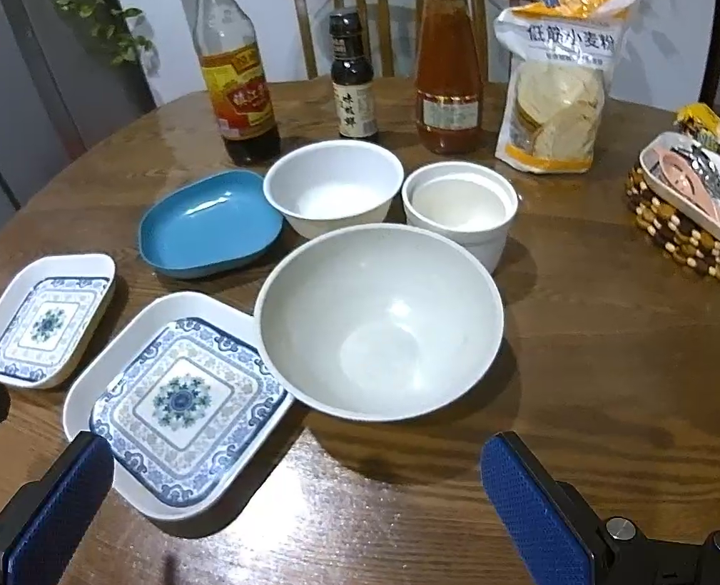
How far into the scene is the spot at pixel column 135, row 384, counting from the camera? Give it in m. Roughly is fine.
0.28 m.
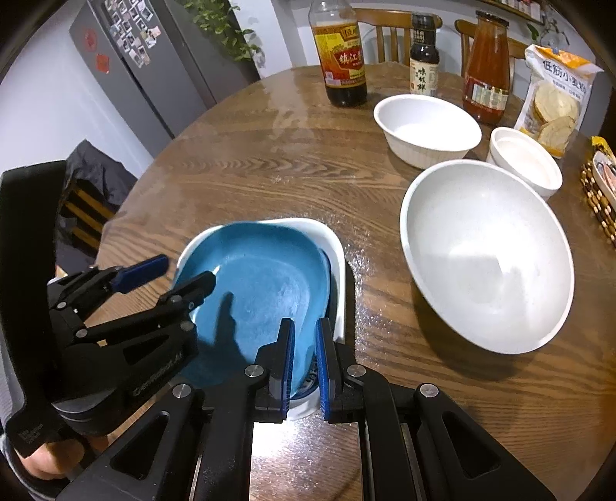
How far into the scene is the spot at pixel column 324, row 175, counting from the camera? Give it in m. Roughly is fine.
0.23 m.
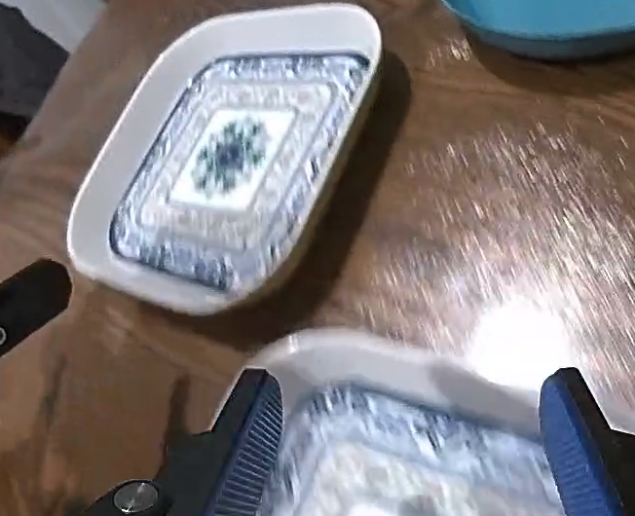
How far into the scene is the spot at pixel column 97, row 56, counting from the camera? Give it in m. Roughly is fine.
0.39 m.
